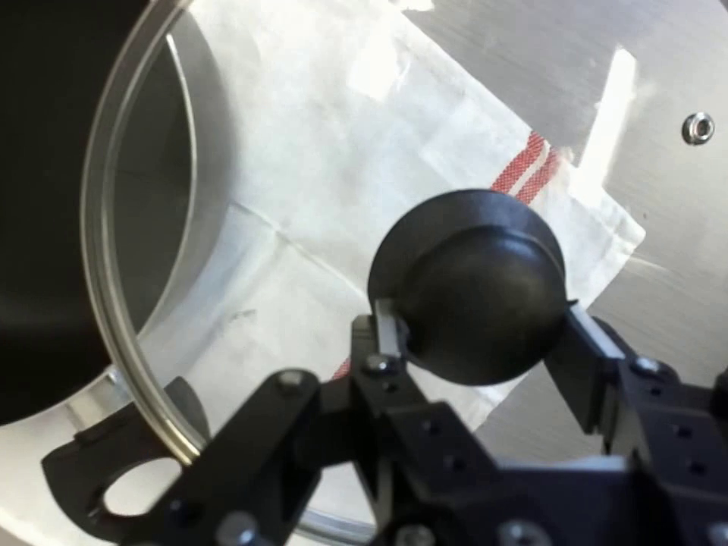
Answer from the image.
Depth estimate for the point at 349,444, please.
5 inches

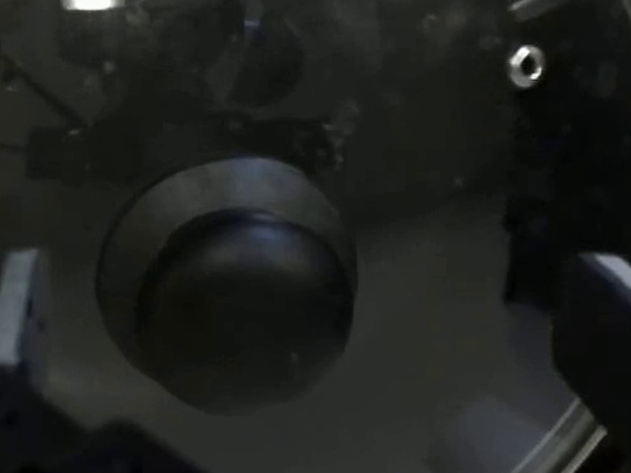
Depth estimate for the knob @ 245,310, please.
7 inches

